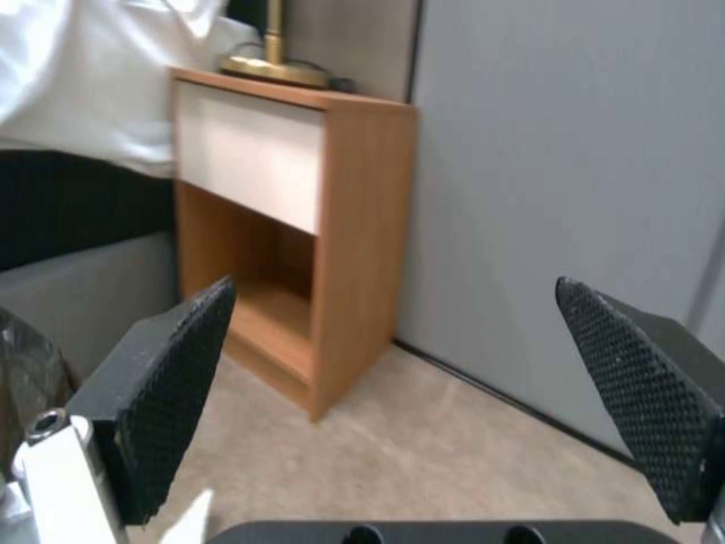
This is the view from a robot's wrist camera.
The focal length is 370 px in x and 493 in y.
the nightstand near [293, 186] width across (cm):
49.8
